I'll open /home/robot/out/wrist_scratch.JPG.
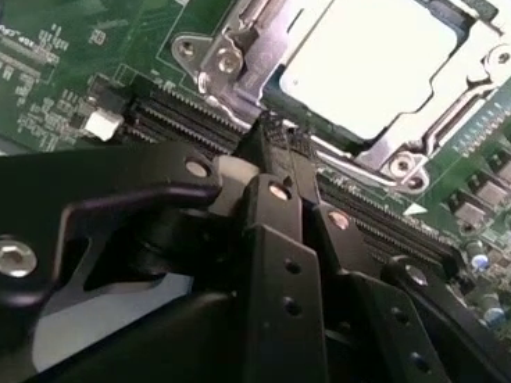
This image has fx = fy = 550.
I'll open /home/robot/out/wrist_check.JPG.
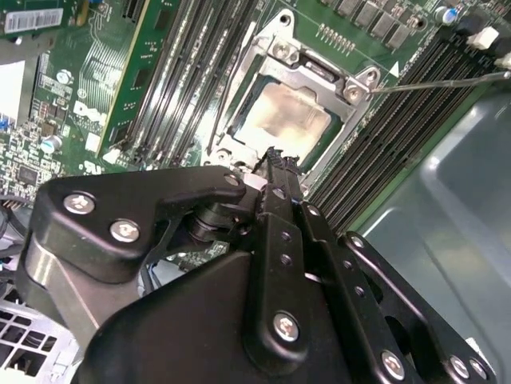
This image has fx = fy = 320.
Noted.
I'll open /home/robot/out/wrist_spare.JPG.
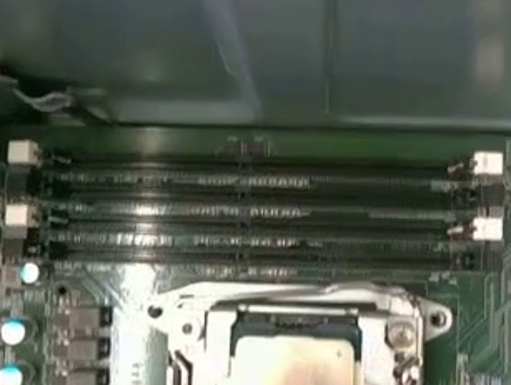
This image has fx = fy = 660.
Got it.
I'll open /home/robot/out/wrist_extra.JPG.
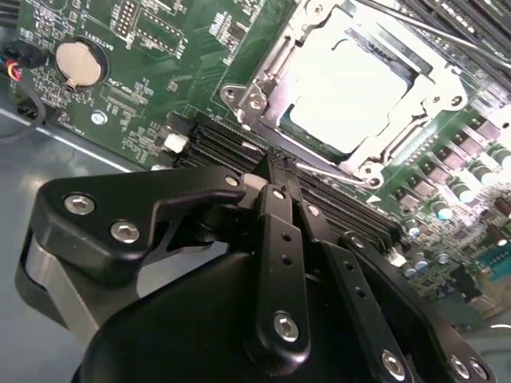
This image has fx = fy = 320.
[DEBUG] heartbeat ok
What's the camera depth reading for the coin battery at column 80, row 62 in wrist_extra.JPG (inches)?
About 5.6 inches from the camera.

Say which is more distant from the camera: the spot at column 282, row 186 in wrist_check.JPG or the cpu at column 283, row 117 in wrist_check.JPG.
The farther one is the cpu at column 283, row 117 in wrist_check.JPG.

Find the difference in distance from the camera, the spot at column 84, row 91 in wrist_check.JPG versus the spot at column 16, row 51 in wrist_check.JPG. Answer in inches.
It's 2.2 inches deeper.

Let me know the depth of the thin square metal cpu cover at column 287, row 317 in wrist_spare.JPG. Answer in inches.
Depth: 8.4 inches.

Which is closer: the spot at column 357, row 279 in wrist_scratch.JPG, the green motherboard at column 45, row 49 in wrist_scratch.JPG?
The spot at column 357, row 279 in wrist_scratch.JPG is in front.

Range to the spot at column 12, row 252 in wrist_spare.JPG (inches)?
It's about 8.3 inches away.

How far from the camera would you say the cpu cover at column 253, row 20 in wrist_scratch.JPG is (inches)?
6.3 inches.

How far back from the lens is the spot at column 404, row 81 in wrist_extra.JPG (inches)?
Roughly 5.5 inches.

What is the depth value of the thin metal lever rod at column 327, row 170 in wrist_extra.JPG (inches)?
Looks like 6.8 inches.

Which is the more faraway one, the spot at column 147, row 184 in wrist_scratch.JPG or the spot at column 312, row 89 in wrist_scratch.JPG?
It's the spot at column 312, row 89 in wrist_scratch.JPG.

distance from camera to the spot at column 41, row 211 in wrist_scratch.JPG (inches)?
Approximately 3.1 inches.

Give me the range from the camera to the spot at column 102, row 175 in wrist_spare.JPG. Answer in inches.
About 9.0 inches.

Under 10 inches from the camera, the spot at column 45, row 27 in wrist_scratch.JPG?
yes

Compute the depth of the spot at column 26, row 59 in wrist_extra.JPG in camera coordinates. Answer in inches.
5.3 inches.

